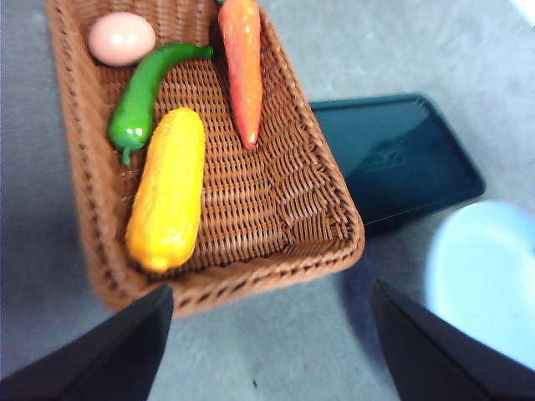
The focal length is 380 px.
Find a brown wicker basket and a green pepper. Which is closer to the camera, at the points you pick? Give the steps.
Brown wicker basket: at (281, 265), depth ≈ 25.7 cm
Green pepper: at (142, 96), depth ≈ 30.7 cm
Depths: 25.7 < 30.7
Closer to the camera: brown wicker basket
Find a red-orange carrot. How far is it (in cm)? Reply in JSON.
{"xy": [242, 66], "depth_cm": 35.2}
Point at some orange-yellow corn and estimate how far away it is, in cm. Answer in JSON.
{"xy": [167, 187], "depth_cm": 26.1}
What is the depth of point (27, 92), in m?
0.316
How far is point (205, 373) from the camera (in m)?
0.269
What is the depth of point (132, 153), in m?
0.311
